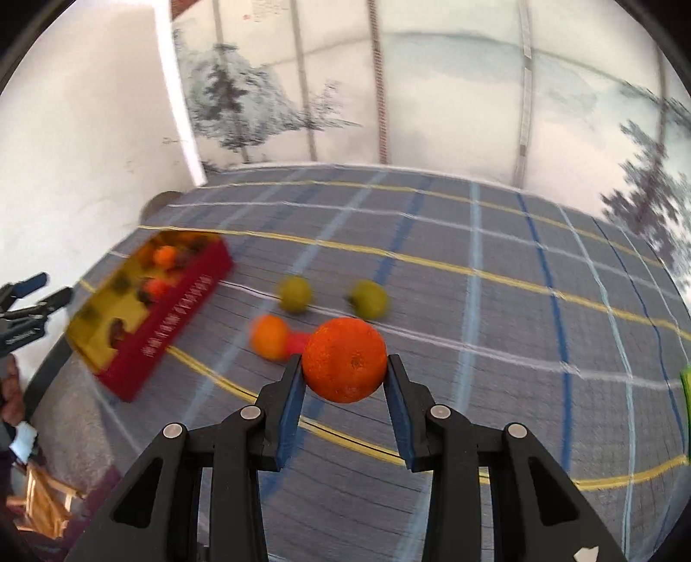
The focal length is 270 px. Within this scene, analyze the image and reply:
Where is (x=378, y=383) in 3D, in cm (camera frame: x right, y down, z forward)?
(1.5, 3.8, 10.9)

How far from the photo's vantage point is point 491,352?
207mm

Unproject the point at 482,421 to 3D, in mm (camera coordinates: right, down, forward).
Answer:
(105, 96, 165)

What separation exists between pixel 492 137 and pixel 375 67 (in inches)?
18.10

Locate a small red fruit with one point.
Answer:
[298, 344]

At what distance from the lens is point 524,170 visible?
66.4 centimetres

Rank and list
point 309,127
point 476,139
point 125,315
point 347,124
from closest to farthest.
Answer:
point 125,315 → point 476,139 → point 347,124 → point 309,127

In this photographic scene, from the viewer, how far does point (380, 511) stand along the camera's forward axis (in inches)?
5.07

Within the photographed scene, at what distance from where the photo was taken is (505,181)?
0.730 metres

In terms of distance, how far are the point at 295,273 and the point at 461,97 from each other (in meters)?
0.799

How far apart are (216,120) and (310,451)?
179.4 cm

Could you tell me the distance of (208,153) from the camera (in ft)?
4.826

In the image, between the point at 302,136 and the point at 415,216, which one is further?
the point at 302,136

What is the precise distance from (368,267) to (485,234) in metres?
0.189

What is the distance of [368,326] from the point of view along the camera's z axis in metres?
0.114

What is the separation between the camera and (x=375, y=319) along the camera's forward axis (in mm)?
248

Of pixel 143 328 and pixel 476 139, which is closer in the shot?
pixel 143 328

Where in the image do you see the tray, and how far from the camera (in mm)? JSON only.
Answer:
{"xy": [173, 315], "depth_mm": 248}

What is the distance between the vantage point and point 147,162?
126.4 cm
